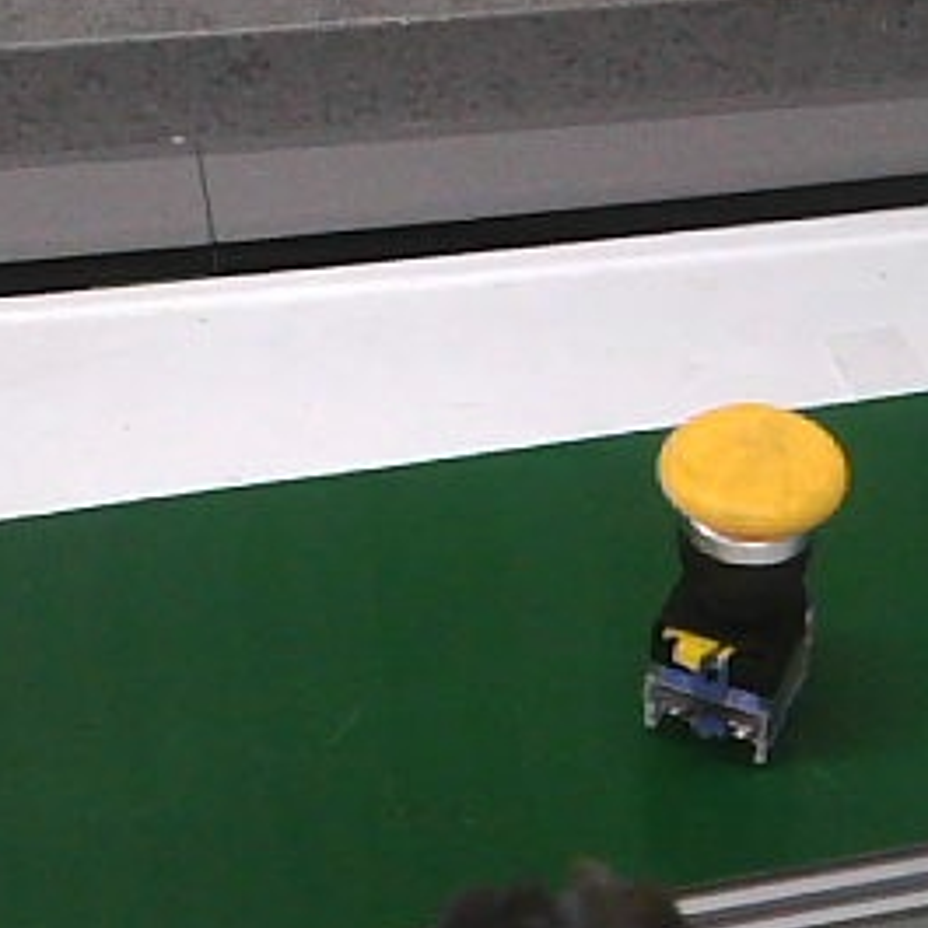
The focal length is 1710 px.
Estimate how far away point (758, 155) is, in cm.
64.6
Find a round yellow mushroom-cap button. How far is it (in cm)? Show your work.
Pixel: (747, 471)
Opposite edges: (660, 472), (849, 472)
Apparent size = 849 - 660 = 189 px
True size: about 3.8 cm
Depth = focal length * true size / apparent size = 1710 * 3.8 / 189 = 34.4 cm
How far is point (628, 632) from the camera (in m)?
0.413
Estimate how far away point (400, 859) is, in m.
0.364
